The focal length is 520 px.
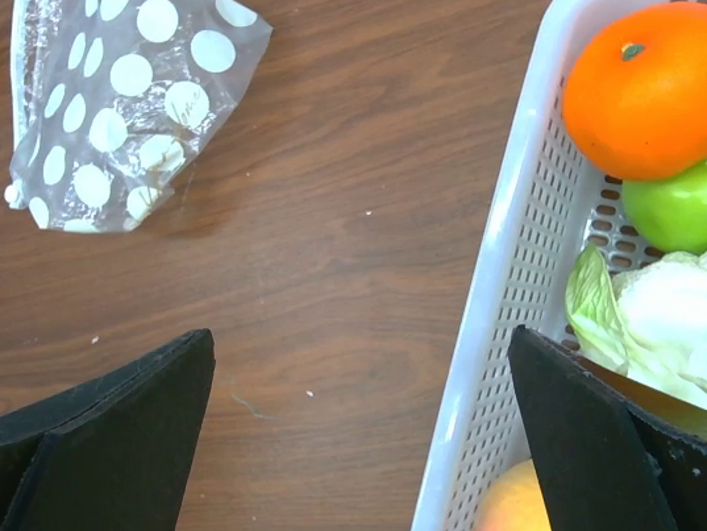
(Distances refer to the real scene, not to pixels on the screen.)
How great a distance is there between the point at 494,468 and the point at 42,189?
366 mm

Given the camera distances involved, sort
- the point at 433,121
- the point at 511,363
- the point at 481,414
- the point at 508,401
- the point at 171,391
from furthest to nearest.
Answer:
the point at 433,121 → the point at 508,401 → the point at 481,414 → the point at 511,363 → the point at 171,391

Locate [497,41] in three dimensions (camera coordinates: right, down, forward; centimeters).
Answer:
(9.5, -14.9, 34.3)

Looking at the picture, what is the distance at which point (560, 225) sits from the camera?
11.25 inches

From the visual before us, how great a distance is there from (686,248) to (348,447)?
250 millimetres

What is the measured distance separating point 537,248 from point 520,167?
0.179 feet

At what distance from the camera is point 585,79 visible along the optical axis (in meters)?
0.220

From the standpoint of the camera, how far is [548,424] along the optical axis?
115 millimetres

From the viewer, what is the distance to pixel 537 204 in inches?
9.85

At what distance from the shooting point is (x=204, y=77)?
1.172ft

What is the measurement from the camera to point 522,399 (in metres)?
0.135

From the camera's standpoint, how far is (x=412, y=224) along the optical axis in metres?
0.360

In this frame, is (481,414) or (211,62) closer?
(481,414)

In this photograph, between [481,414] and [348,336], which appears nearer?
[481,414]

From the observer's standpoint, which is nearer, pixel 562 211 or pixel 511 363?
pixel 511 363

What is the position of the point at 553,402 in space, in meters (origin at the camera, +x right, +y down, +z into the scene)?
(0.044, 0.030, 0.113)

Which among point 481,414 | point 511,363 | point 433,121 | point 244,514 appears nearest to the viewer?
point 511,363

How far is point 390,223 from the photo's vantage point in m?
0.366

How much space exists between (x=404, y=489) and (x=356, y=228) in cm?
18.6

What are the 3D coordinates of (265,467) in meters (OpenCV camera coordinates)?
(-0.068, 0.155, 0.395)

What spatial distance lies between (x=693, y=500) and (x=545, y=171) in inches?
8.13

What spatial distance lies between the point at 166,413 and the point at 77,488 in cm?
3.5

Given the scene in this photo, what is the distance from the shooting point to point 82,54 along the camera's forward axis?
0.390m
